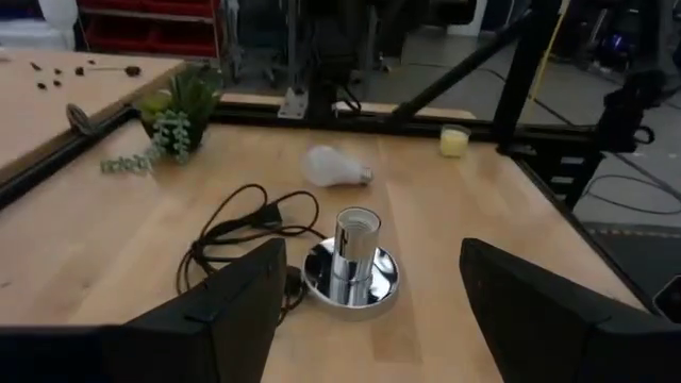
In the image, the sideways direction away from the white lightbulb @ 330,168 for the gripper is right.
In camera directions, the round silvery metal disc @ 360,299 must be moved to the white lightbulb @ 330,168 by 3 centimetres left, 13 centimetres up and 17 centimetres forward.
